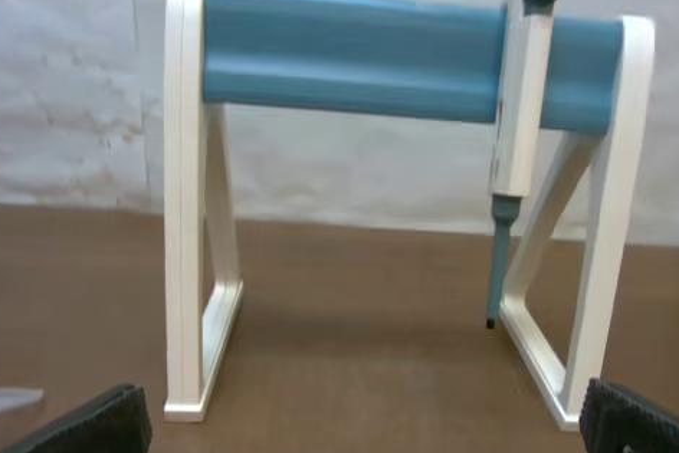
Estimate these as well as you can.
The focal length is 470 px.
left or right of the jaws: the pipette @ (514, 143) Answer: Right.
Camera-to-stand @ (357, 55) range? Roughly is fine. Write numbers in words. Answer: Twenty-nine centimetres.
which way in the cam pic up or down so the jaws face the stand @ (357, 55) Answer: Up.
Should you shift left or right to be lined up with the stand @ (357, 55)? Answer: Left.
